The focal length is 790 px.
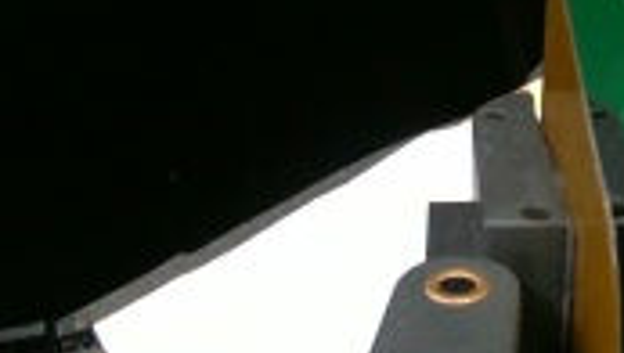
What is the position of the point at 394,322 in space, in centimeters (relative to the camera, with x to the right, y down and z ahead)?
(0.7, 1.2, 6.6)

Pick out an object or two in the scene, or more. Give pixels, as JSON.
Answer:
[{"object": "thin packet", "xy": [611, 84]}]

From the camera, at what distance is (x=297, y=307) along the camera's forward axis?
53.5 cm

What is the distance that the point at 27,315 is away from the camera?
1387 mm

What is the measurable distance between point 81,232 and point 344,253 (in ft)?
2.90

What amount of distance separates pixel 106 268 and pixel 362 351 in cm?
98.6

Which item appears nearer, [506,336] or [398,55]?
[506,336]

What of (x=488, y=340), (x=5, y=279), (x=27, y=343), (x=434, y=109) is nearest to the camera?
(x=488, y=340)

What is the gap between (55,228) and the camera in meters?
1.34

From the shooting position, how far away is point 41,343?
0.41 meters

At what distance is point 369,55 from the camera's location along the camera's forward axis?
1410 mm

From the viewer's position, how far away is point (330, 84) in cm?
140.5

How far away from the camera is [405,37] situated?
1422 millimetres

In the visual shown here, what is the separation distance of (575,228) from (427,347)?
2.3 centimetres

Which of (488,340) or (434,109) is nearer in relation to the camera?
(488,340)

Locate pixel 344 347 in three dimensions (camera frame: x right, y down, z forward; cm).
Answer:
(2.3, 10.3, 49.2)

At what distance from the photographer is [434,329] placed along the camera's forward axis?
0.06m

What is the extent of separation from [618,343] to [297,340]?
0.45m
